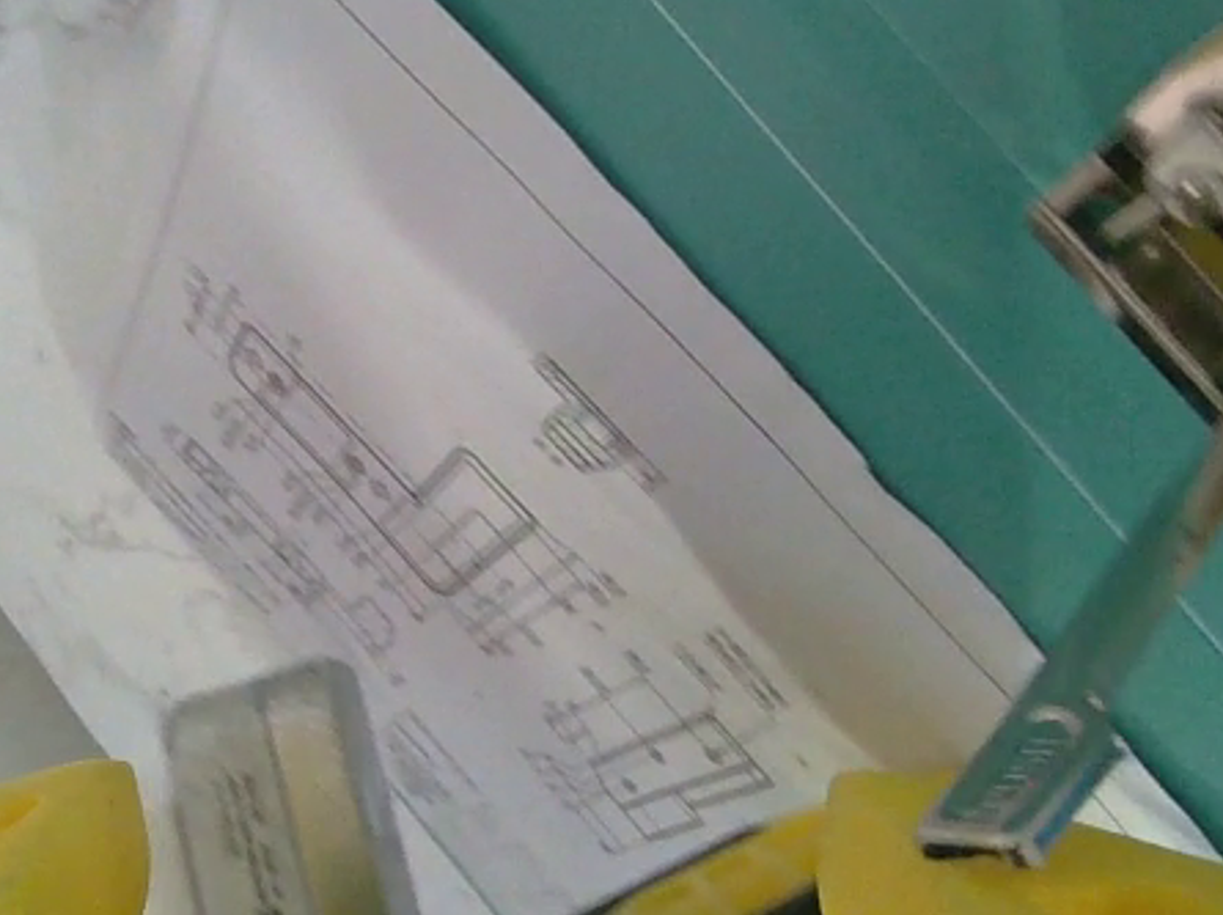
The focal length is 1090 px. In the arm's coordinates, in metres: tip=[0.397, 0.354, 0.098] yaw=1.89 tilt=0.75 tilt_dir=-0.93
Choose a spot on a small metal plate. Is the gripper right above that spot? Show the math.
Small metal plate: pixel (287, 831)
Going straight down, the gripper lands at: (892, 403)
Error right in the image ≈ -0.037 m
Error up in the image ≈ -0.044 m
Image right, in the arm's axes = (cos(yaw), sin(yaw)) = (cos(1.89), sin(1.89)) = (-0.314, 0.949)
Image up, in the arm's axes = (-sin(yaw), cos(yaw)) = (-0.949, -0.314)
Move = error right * image right + error up * image up = -0.037 * (-0.314, 0.949) + (-0.044) * (-0.949, -0.314) = (0.053, -0.021) m
New position = tip + move = (0.397, 0.354) + (0.053, -0.021) = (0.450, 0.333) m
Length of the move = sqrt(0.053^2 + (-0.021)^2) = 0.057 m
Lined up (within 0.02 m)? 0.057 >= 0.02, so no
